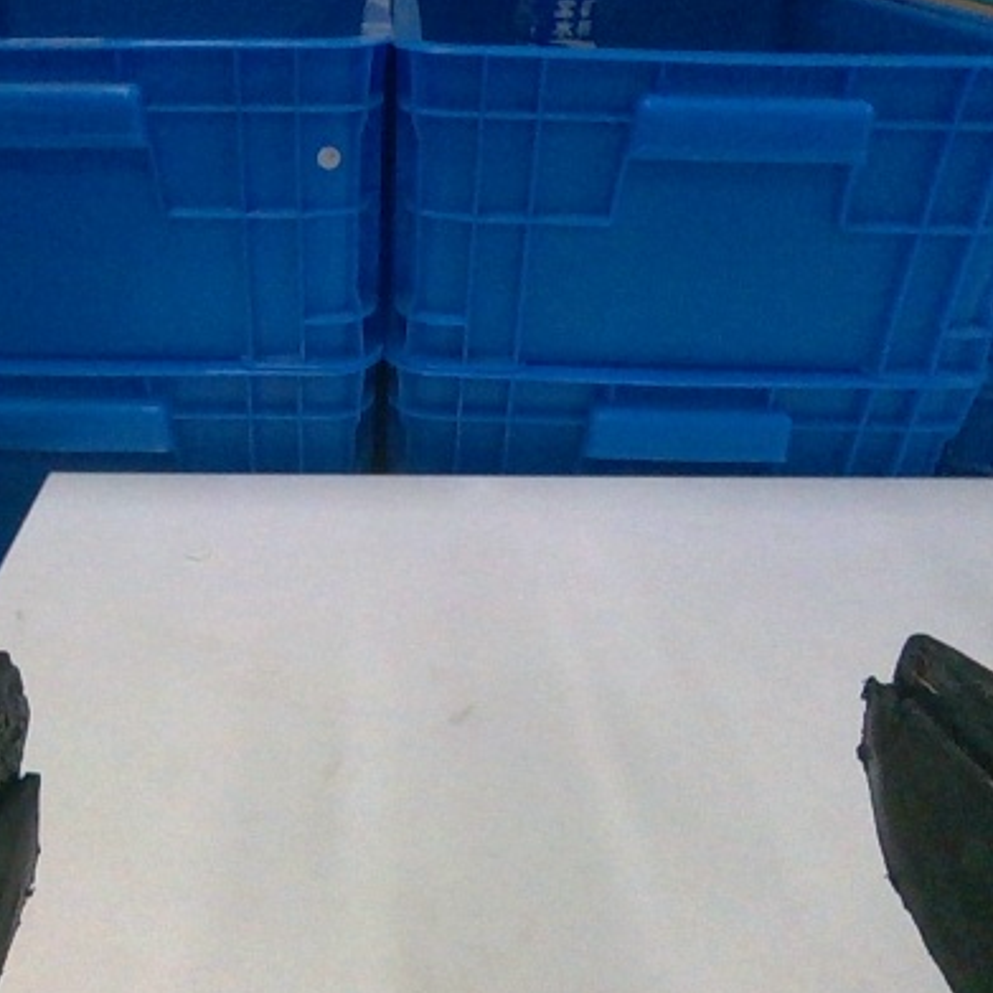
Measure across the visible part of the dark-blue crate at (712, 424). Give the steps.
Real span: about 30.1 cm
Endpoints: (392, 419), (958, 428)
Apparent span = sqrt((958 - 392)^2 + (428 - 419)^2) = 566 px
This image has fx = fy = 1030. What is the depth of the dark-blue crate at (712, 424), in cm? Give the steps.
Distance from the camera = focal length * real span / apparent span = 1030 * 30.1 / 566 = 54.8 cm
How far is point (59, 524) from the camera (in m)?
0.494
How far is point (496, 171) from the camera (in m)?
0.478
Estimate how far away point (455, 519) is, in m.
0.504
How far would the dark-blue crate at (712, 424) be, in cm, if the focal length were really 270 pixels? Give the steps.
Distance from the camera = focal length * real span / apparent span = 270 * 30.1 / 566 = 14.4 cm
